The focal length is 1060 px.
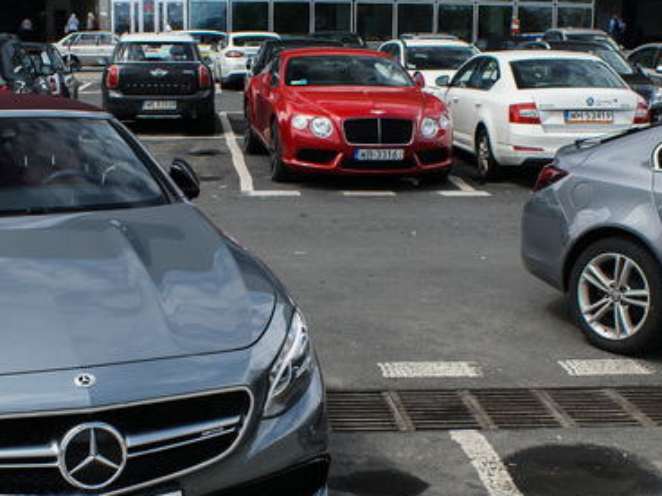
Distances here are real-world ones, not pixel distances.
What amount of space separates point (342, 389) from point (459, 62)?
1477 cm

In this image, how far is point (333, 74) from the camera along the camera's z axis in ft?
43.7

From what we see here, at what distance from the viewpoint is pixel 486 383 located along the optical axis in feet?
18.9

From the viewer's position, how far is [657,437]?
197 inches

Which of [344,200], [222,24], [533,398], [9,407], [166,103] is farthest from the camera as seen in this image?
[222,24]

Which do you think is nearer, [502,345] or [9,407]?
[9,407]

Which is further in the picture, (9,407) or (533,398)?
(533,398)

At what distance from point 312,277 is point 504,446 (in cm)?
344

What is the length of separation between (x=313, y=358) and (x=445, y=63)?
16183 mm

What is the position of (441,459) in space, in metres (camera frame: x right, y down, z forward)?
(0.49, 0.93, 4.69)

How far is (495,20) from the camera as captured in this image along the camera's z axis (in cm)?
4204

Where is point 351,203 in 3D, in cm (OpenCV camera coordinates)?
(22, -48, 1146)

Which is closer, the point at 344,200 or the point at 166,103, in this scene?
the point at 344,200

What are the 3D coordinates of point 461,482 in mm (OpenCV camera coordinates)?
(542, 975, 4434)

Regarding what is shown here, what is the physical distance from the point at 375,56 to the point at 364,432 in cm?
938

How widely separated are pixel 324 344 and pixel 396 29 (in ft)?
121

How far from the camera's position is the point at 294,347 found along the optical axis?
3.73 meters

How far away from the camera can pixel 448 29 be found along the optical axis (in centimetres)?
4210

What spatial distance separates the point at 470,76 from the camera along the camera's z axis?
14027 mm

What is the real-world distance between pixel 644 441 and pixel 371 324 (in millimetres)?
2262

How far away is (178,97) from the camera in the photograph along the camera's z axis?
16458 mm

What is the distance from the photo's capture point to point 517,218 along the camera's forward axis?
10874 mm

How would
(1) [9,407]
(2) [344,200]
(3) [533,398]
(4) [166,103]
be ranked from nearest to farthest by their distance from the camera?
(1) [9,407], (3) [533,398], (2) [344,200], (4) [166,103]
